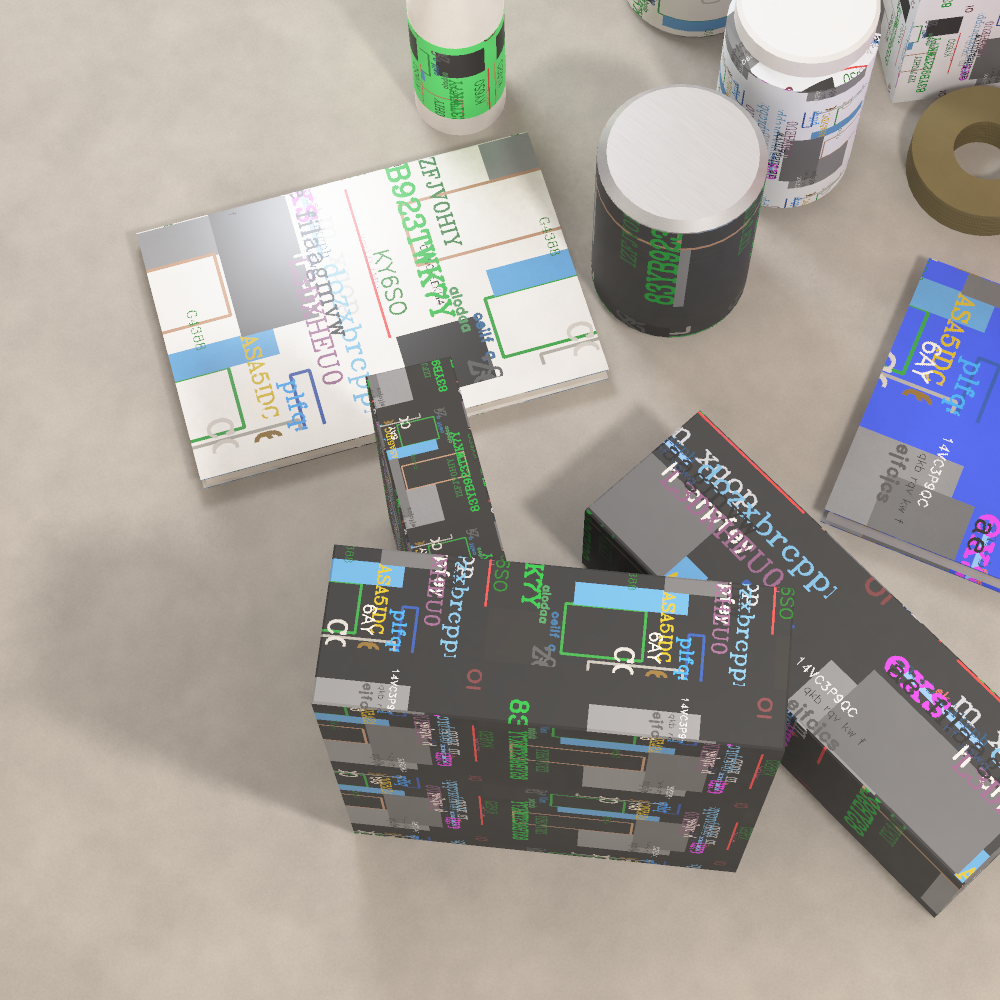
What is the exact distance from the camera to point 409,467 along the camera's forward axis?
84.2cm

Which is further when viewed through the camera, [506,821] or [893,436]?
[893,436]

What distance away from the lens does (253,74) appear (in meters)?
1.089

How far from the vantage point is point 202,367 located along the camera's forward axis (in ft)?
3.339

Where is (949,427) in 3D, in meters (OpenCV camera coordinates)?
(0.204, -0.033, 0.996)

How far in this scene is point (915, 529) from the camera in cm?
97.8

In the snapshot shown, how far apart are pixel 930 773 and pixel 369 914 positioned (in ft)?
0.800

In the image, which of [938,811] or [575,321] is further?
[575,321]

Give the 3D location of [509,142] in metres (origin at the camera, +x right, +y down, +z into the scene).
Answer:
(0.005, -0.173, 1.060)

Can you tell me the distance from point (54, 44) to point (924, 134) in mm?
433

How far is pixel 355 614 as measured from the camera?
30.45 inches

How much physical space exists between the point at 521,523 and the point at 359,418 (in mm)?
89

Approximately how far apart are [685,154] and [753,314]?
119 mm

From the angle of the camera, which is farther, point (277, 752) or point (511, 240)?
point (511, 240)

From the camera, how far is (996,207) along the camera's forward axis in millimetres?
1034

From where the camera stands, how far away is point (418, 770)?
0.833m

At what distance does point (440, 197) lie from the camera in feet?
3.442
